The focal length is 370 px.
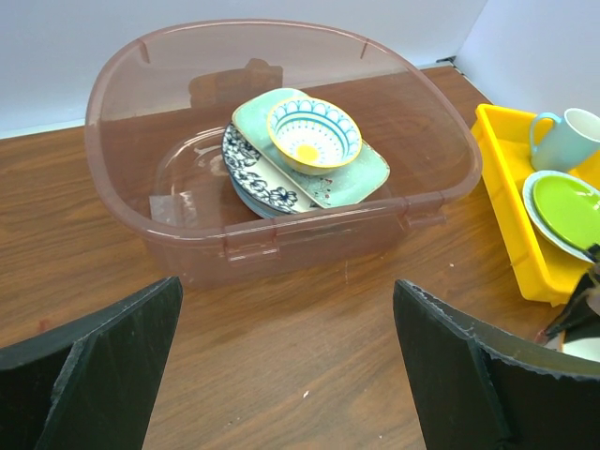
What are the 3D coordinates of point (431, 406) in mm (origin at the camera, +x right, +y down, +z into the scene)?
(36, 52, 105)

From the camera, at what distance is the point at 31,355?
2.87 inches

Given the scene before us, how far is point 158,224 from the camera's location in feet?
0.956

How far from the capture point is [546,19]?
0.707 metres

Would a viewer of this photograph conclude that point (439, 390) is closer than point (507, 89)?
Yes

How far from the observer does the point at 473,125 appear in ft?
2.191

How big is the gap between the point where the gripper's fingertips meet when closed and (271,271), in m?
0.304

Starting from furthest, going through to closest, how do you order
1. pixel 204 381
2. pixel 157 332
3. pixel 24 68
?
pixel 24 68
pixel 204 381
pixel 157 332

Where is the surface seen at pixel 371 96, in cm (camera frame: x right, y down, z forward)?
(9.9, -19.9, 55.0)

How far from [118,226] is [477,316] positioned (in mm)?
479

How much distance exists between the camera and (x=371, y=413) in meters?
0.390

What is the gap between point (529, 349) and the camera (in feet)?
0.262

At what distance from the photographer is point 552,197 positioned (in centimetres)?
58.5

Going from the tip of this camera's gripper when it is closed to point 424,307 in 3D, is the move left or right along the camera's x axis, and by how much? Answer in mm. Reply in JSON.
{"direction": "right", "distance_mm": 44}

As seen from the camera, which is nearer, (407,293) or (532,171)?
(407,293)

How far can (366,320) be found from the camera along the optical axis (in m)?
0.449

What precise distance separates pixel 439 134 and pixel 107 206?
0.392 m

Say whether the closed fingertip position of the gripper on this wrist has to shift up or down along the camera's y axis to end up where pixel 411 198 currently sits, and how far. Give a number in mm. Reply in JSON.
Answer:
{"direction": "up", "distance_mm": 53}

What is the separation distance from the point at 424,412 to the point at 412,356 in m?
0.018

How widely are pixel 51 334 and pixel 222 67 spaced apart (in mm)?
494

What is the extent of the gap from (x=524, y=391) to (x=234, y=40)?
1.741ft

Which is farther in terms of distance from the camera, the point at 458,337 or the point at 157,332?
the point at 157,332

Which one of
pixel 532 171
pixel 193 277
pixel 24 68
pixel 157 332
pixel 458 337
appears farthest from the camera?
pixel 532 171

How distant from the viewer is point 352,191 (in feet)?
1.593

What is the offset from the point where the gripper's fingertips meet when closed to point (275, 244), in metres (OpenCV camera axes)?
(-0.019, -0.010, 0.170)

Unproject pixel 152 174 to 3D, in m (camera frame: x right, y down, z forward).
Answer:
(-0.211, -0.073, 0.500)

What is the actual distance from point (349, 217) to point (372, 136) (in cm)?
30.1
